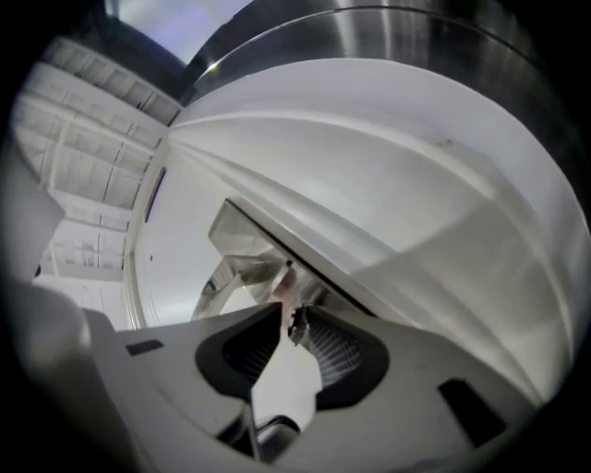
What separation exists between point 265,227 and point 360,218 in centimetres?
11.0

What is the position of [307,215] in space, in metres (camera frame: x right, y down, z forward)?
(0.011, -0.015, 0.112)

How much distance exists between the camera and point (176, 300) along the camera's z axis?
0.247 metres

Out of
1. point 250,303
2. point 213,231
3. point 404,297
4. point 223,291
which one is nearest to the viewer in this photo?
point 404,297

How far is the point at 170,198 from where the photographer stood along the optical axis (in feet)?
1.154

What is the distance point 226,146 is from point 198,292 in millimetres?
249

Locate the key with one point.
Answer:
(297, 326)

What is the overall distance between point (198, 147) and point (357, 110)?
30.1cm

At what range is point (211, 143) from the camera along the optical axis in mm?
191

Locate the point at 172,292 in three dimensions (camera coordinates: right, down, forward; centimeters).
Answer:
(-30.2, 14.4, 26.2)

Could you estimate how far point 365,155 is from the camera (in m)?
0.085

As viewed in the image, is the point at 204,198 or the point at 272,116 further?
the point at 204,198

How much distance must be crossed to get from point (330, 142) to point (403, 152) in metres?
0.054

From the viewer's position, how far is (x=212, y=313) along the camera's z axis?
10.7 cm

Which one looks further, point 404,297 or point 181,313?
point 181,313

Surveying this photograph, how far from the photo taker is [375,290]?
8.7cm

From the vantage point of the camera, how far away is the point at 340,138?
9.2 cm

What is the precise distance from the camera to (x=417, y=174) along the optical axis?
6.9 centimetres
